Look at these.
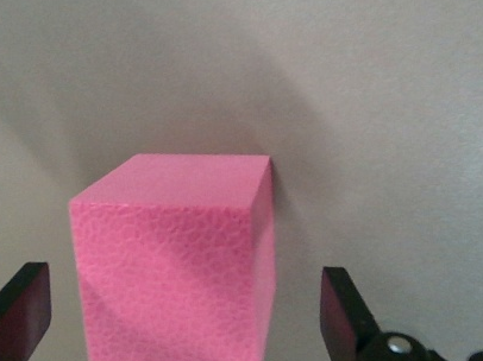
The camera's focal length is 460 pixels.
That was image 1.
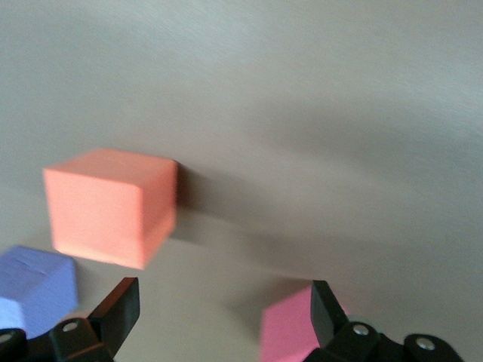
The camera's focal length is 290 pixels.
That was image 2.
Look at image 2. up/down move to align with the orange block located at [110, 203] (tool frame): 4.9 cm up.
